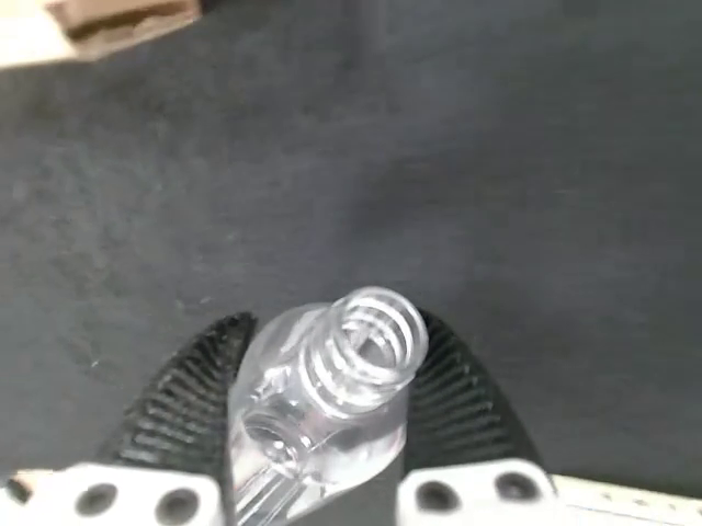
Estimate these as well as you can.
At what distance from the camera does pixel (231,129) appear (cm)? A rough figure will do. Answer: 13 centimeters
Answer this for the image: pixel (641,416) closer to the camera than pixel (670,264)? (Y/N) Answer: N
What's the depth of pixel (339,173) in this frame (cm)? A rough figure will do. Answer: 13 centimeters
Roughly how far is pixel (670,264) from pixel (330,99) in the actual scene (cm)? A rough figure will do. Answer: 10 centimeters
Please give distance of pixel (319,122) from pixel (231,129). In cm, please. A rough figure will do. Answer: 2 centimeters
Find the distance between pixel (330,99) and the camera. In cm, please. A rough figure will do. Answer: 12 centimeters
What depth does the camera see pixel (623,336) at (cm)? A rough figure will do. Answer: 15 centimeters
